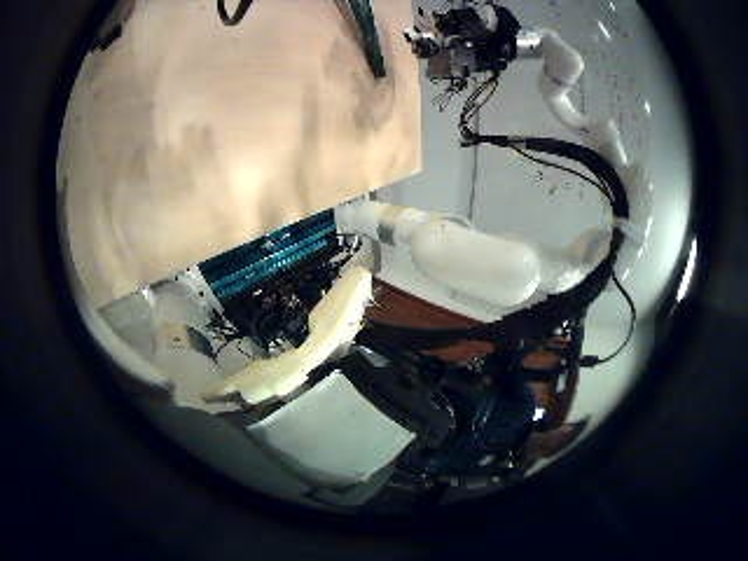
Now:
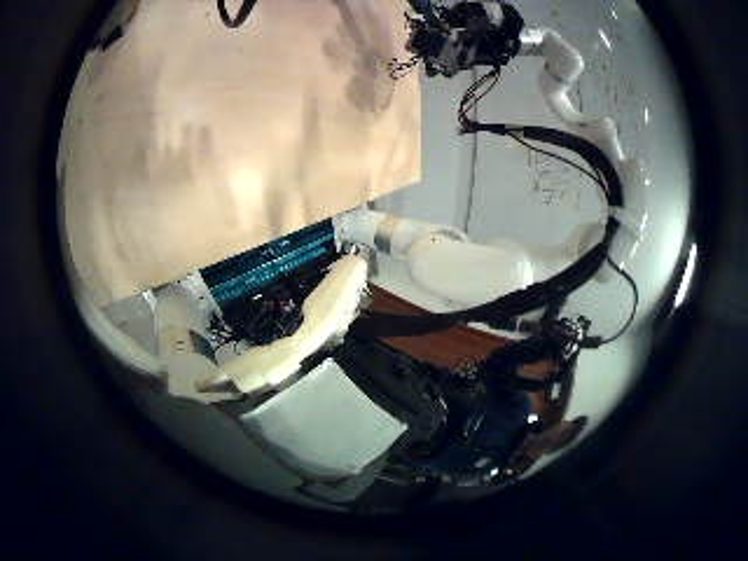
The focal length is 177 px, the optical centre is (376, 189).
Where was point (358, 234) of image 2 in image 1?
[360, 225]
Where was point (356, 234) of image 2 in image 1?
[358, 225]
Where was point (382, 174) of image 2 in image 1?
[383, 162]
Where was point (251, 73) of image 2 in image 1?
[245, 61]
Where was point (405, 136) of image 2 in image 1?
[405, 124]
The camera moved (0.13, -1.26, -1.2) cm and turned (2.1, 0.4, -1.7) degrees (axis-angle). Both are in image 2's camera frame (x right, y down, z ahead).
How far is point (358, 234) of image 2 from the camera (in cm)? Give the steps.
In image 1: (360, 225)
Lens distortion: small
Without the rotation = (360, 225) rotated by (-2.1, -0.4, 1.7) degrees = (357, 231)
Shift in y = 231 - 234 = -3 px, too small to triangulate
Depth ~ 43.5 cm
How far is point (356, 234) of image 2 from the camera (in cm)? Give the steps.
In image 1: (358, 225)
Lens distortion: small
Without the rotation = (358, 225) rotated by (-2.1, -0.4, 1.7) degrees = (355, 231)
Shift in y = 231 - 234 = -3 px, too small to triangulate
Depth ~ 43.9 cm
